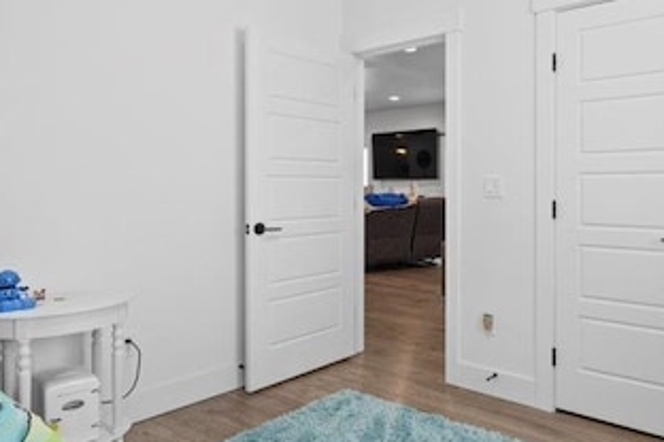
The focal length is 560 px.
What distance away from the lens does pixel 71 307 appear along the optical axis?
2553 millimetres

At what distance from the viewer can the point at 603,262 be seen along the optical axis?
8.45ft

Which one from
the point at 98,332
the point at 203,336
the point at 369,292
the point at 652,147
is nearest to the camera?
the point at 652,147

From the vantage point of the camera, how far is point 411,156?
32.9 feet

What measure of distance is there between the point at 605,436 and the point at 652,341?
50cm

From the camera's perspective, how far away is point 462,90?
3.11 metres

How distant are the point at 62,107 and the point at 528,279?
7.97ft

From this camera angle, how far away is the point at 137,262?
311 cm

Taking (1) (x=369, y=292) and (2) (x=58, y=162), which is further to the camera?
(1) (x=369, y=292)

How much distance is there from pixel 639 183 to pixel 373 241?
482cm

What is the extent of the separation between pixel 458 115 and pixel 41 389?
2331 millimetres

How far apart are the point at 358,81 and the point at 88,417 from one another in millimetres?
2472

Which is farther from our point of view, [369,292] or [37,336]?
[369,292]

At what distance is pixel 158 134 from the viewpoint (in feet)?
10.3

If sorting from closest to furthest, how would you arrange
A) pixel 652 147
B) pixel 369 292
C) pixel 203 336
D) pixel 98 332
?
1. pixel 652 147
2. pixel 98 332
3. pixel 203 336
4. pixel 369 292

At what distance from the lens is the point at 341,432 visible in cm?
269

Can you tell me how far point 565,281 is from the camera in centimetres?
273

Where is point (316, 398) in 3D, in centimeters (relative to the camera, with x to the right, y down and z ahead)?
(-4, 96, 320)

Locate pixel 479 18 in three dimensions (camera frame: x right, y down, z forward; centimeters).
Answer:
(86, -117, 301)

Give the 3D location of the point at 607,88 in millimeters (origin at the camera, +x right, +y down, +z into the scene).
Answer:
(1359, -653, 2483)

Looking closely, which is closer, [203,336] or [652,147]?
[652,147]

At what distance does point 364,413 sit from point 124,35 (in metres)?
2.25

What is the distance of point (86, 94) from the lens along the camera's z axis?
2.93 m
